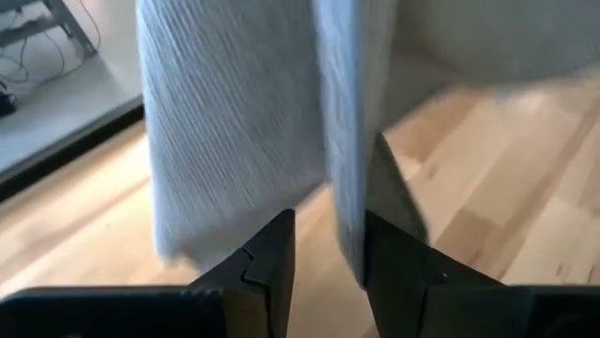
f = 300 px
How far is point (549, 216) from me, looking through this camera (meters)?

0.213

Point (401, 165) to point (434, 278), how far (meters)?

0.210

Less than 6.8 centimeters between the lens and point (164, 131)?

No

